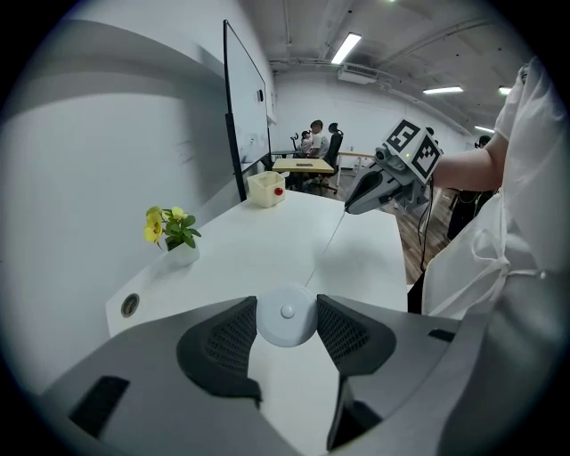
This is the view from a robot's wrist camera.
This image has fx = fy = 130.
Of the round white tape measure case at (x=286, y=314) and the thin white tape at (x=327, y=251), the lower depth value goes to the round white tape measure case.
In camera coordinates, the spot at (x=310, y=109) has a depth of 324.3 centimeters.
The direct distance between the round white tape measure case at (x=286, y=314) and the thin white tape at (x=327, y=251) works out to 25.7 centimeters.
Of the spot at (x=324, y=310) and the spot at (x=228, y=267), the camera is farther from the spot at (x=228, y=267).
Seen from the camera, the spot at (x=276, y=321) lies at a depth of 8.7 centimeters.
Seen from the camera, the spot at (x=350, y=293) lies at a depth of 23.1 centimeters.
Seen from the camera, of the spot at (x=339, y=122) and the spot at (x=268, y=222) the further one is the spot at (x=339, y=122).
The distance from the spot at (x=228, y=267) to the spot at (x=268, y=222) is 19.7 centimeters.
